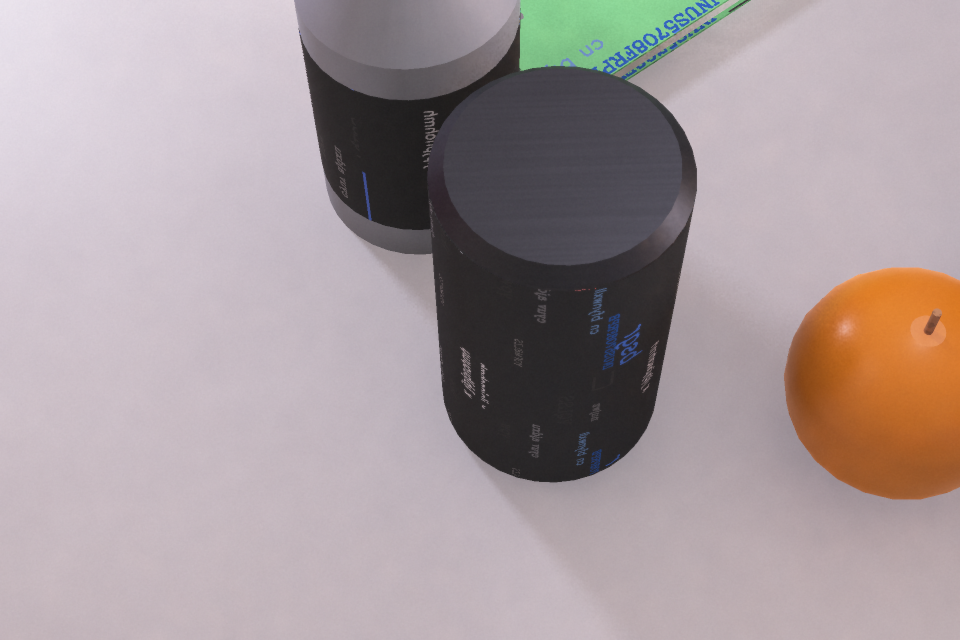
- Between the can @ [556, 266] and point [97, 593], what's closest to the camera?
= can @ [556, 266]
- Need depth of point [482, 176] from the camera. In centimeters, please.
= 38
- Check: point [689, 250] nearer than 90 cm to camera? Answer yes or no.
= yes
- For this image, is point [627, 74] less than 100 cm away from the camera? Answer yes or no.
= yes
